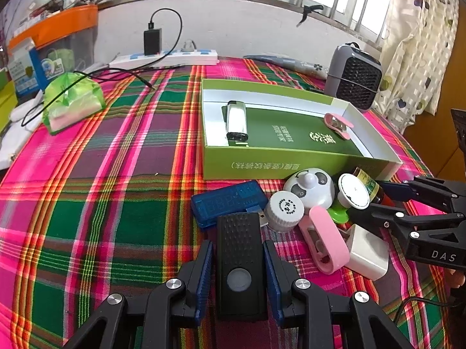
Moving the pink loop-shaped holder at x=328, y=243 away from the photo's centre by pulling: which side is the puller on, left or right? right
To push the pink loop-shaped holder at x=328, y=243 off the nearer of the photo's left and right edges, which side of it do I poke, left or right? left
If the arm slides the white square block at x=367, y=255 to the right in the image, does that move it toward or away from the white screw cap at x=285, y=211? away from
Looking at this photo, which side of the white square block at x=367, y=255 holds the white screw cap at x=285, y=211, left or right? left
